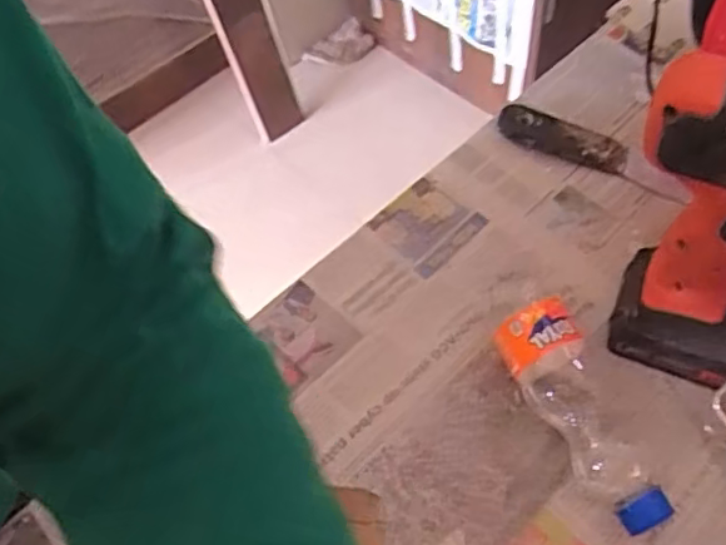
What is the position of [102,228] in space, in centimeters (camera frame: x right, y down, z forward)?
(-8.3, -1.4, 24.7)

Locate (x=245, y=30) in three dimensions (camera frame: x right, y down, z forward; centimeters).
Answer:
(-22.2, -46.3, 144.8)

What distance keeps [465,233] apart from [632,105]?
18.2 cm

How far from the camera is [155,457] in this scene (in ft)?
0.807

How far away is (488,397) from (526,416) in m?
0.027

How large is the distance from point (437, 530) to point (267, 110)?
4.048 feet

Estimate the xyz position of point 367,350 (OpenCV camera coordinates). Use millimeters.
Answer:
(4, 53, 511)

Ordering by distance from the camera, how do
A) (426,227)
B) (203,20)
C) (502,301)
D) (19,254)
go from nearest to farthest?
1. (19,254)
2. (502,301)
3. (426,227)
4. (203,20)

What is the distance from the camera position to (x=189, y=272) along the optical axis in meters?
0.278

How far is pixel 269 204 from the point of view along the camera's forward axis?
62.37 inches

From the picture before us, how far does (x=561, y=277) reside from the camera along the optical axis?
51.2cm

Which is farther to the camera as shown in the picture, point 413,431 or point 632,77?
point 632,77

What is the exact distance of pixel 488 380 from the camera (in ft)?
1.593

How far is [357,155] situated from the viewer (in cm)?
161.7

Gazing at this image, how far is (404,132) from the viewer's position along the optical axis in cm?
158.5

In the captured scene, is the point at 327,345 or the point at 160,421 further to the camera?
the point at 327,345

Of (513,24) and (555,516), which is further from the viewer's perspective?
(513,24)

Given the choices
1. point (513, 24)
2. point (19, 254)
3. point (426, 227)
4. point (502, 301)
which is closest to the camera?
point (19, 254)

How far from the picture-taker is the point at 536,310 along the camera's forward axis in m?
0.447

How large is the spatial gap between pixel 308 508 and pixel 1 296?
0.396ft

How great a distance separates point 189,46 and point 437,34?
47.5 centimetres

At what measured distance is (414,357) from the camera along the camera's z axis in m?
0.502

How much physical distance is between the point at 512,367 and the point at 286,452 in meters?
0.227
